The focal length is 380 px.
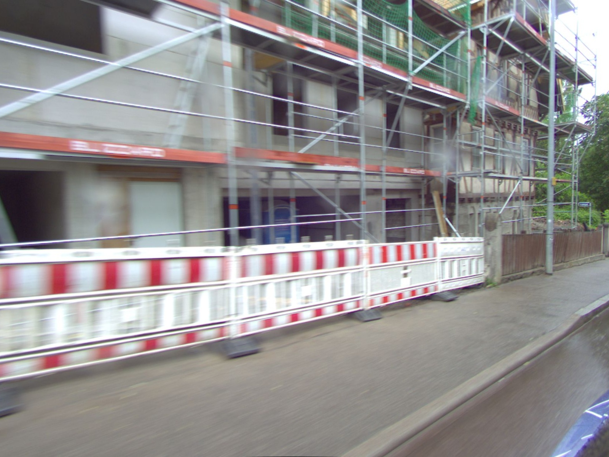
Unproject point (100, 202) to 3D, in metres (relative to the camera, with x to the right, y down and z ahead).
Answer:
(-3.40, -0.42, 6.20)

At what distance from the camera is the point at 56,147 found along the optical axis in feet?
13.6

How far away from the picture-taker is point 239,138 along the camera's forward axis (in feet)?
22.3

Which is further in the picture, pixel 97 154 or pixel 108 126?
pixel 108 126

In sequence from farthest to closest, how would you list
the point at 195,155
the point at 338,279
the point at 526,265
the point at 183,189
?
1. the point at 338,279
2. the point at 526,265
3. the point at 183,189
4. the point at 195,155

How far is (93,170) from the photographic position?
6.01 meters

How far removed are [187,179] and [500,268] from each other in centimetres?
679

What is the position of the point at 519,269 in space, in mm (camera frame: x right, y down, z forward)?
(5231, 958, 9340)

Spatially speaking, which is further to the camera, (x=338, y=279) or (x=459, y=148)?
(x=459, y=148)

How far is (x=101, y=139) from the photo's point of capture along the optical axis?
444 cm

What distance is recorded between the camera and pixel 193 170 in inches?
283

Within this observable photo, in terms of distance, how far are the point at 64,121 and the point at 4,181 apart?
907cm

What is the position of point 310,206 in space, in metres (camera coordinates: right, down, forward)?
(0.21, -0.75, 13.56)

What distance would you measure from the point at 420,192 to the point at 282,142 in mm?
6452

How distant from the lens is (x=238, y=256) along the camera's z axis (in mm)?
15875

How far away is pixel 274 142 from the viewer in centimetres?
879

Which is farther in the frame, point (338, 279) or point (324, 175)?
point (338, 279)

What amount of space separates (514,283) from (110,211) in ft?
27.7

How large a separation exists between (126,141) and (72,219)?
1.51m

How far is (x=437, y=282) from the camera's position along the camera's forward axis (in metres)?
6.90

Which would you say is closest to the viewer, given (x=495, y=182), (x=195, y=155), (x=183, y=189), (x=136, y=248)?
(x=195, y=155)

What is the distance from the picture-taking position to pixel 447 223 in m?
11.4

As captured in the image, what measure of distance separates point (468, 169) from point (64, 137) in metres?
11.8
